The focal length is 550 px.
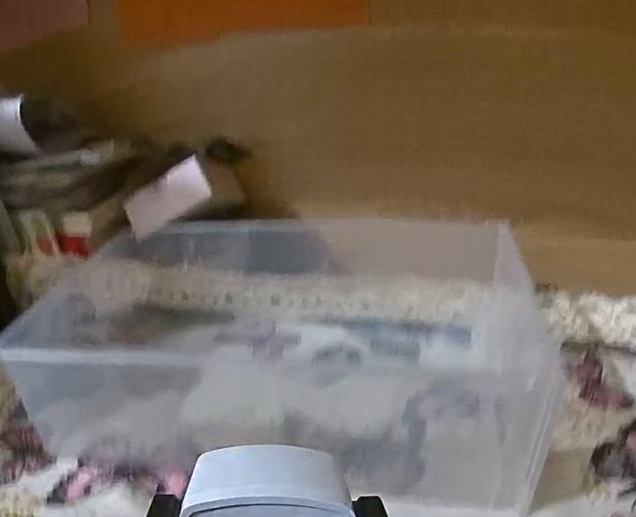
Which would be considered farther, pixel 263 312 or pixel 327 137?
pixel 327 137

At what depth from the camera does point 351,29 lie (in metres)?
0.395

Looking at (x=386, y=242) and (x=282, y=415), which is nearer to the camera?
(x=282, y=415)

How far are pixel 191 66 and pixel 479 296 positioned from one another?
0.945ft

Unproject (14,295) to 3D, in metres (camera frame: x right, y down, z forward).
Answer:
(-0.248, 0.021, 0.406)

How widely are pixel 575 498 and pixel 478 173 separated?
0.262m

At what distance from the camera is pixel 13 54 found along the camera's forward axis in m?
0.454

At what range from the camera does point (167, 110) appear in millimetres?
453

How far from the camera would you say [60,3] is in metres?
0.426

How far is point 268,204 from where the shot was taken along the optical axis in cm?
46.6

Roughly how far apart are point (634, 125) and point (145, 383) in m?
0.382

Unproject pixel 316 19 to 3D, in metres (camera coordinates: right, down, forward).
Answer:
(0.003, -0.185, 0.397)

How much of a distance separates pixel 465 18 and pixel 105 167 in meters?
0.285

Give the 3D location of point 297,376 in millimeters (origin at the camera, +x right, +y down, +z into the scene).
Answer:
(-8, 45, 206)

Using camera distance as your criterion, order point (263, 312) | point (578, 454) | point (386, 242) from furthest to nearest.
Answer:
point (263, 312) > point (386, 242) > point (578, 454)

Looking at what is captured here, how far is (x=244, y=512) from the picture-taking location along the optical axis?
0.103 metres

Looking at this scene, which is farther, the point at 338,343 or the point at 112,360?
the point at 338,343

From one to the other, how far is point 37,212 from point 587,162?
417 millimetres

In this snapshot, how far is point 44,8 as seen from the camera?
1.414 feet

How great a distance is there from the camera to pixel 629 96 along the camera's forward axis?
1.175ft

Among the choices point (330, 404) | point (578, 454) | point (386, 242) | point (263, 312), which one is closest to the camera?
point (330, 404)

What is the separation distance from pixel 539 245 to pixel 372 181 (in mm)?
143

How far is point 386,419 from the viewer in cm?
20.7
